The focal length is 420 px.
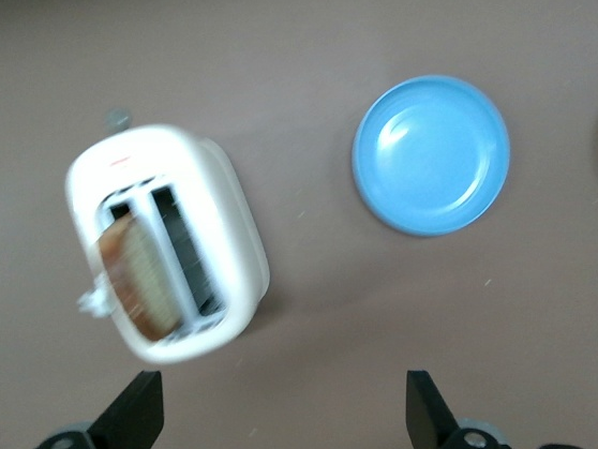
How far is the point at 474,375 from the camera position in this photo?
0.561 metres

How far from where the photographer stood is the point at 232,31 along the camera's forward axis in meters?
0.525

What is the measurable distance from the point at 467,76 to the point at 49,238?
1.908 ft

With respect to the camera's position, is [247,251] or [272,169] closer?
[247,251]

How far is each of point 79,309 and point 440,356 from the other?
0.485 meters

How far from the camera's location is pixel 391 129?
529 mm

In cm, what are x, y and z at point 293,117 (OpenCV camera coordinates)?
(-0.7, -13.8, 53.4)

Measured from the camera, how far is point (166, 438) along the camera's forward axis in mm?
563

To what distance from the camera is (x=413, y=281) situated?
21.70 inches

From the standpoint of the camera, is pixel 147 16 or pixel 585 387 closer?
pixel 147 16

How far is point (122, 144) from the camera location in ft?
1.236

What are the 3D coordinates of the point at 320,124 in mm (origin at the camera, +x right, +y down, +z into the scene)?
(29, -129, 535)

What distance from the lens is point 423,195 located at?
1.759 feet

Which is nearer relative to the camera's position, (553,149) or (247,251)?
(247,251)

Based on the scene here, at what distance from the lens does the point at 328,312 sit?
55.3cm

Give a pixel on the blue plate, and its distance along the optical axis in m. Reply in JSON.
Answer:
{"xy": [433, 153], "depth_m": 0.533}

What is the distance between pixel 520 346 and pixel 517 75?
366mm

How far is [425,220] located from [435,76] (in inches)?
7.10

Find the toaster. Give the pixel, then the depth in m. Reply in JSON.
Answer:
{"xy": [175, 244], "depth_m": 0.399}
